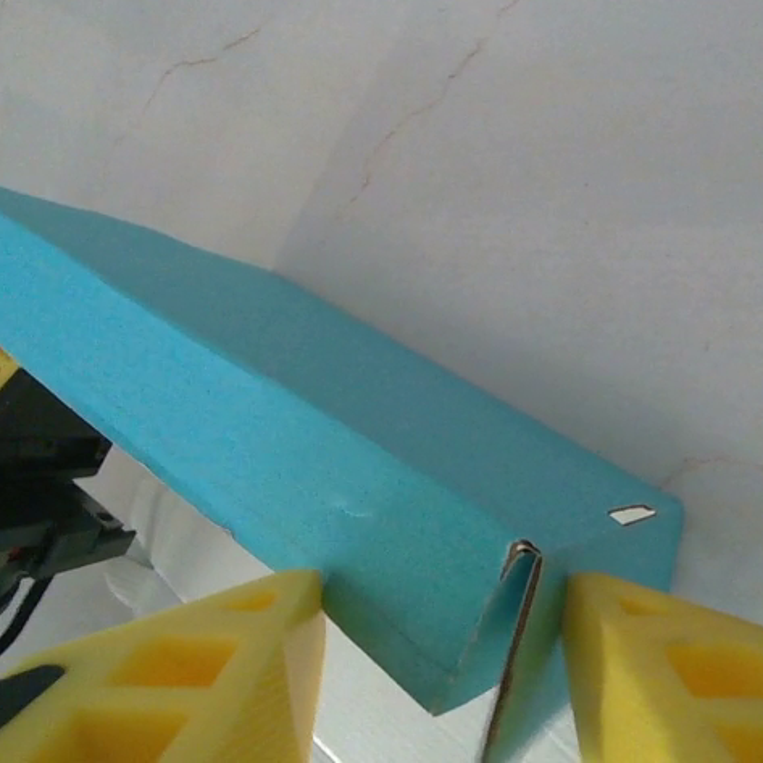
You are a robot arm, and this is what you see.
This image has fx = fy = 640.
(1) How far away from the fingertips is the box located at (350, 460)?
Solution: 2.6 cm
